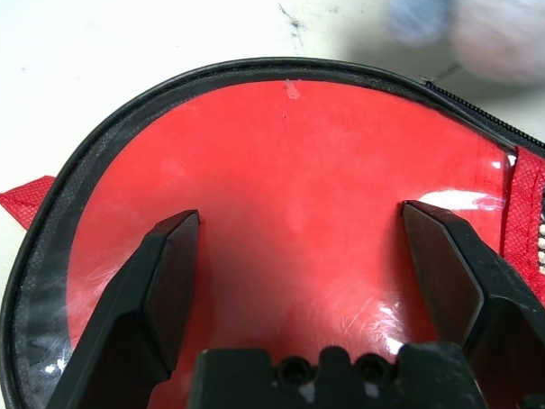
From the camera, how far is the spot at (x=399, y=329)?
4.2in
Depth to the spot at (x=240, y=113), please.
5.0in
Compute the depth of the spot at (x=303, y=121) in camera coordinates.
5.0in
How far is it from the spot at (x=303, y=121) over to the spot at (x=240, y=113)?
0.9in
